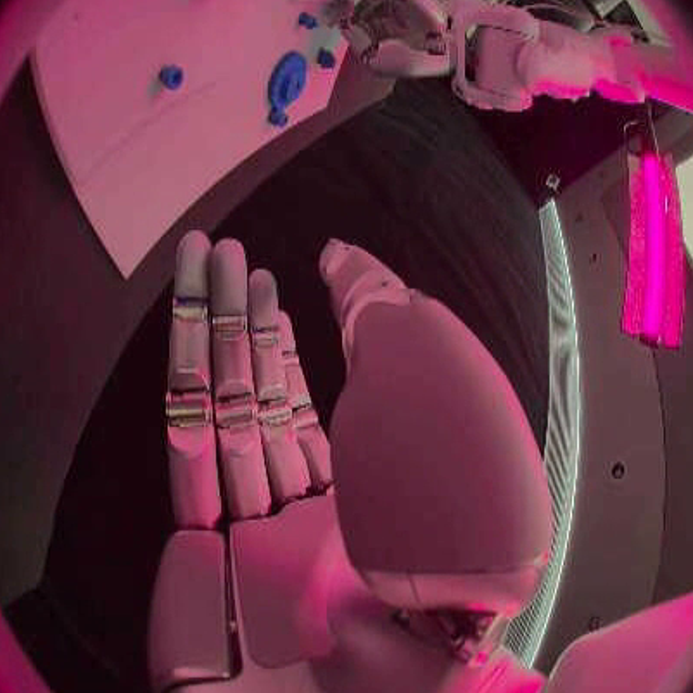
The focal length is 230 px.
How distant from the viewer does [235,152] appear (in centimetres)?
23.2

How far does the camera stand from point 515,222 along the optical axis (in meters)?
1.491

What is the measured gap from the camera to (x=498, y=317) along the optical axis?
101.1 cm

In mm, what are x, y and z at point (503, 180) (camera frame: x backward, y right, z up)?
(-1645, 1421, 1224)

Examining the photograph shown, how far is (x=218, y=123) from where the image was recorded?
0.175 m

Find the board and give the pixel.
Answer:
(147, 64)

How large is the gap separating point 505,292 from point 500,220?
0.557m

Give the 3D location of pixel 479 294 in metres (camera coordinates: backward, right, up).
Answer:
(-0.967, 0.612, 0.196)

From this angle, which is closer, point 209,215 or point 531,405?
point 209,215

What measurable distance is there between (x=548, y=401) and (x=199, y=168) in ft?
5.723

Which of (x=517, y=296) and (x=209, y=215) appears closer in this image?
(x=209, y=215)

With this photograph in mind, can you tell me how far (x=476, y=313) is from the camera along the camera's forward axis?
3.056ft

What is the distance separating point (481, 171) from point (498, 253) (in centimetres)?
68.0

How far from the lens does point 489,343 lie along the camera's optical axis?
0.925 meters

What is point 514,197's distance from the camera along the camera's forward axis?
64.97 inches

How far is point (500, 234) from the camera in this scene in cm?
127.2

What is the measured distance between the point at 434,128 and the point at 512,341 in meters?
1.229

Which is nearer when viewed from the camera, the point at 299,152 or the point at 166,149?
the point at 166,149
